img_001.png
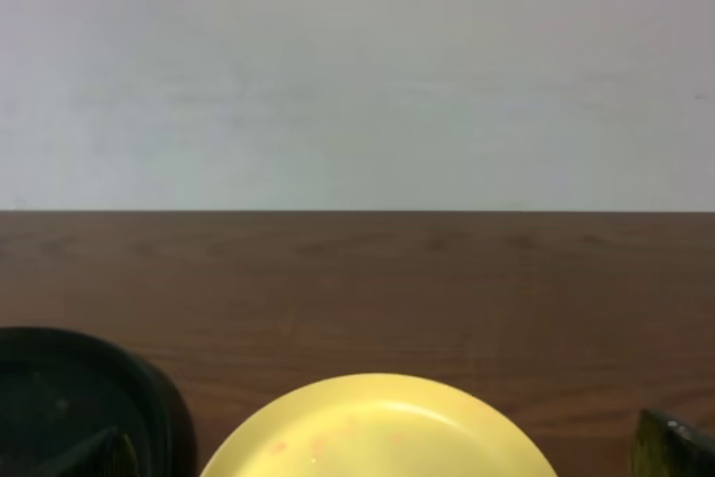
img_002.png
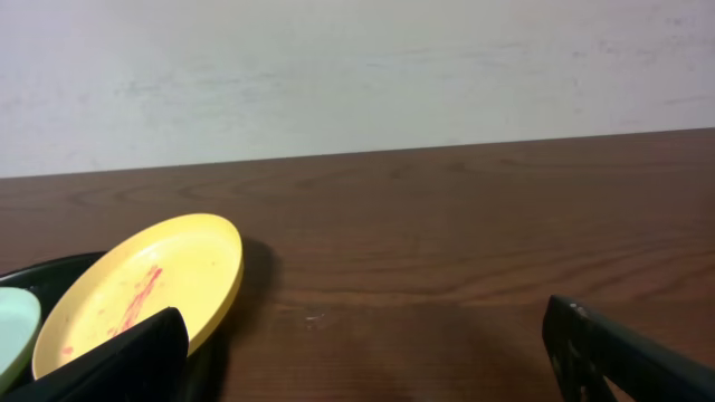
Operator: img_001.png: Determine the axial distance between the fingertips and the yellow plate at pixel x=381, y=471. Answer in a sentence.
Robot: The remaining forward travel before the fingers are even with the yellow plate at pixel x=381, y=471 is 146 mm.
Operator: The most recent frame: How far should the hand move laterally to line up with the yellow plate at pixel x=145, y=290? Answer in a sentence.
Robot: The lateral offset of the yellow plate at pixel x=145, y=290 from the gripper fingertips is 200 mm left.
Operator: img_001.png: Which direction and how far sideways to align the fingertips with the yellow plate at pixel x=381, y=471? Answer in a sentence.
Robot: The lateral move that lines the hand up with the yellow plate at pixel x=381, y=471 is 7 mm right.
